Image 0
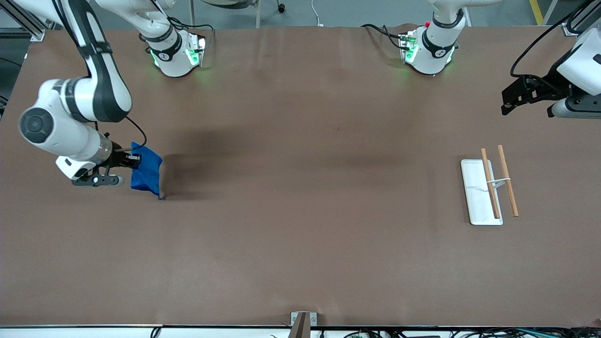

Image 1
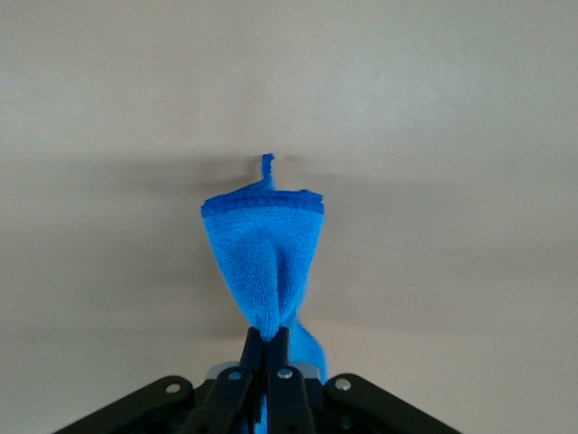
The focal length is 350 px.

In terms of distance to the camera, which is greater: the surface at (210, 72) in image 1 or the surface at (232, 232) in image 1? the surface at (210, 72) in image 1
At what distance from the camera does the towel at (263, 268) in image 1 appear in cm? 14.7 cm
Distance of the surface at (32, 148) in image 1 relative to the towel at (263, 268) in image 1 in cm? 27.4 cm
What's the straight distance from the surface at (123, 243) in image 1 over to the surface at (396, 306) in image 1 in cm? 26.1 cm
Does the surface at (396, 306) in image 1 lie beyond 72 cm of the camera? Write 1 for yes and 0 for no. 0
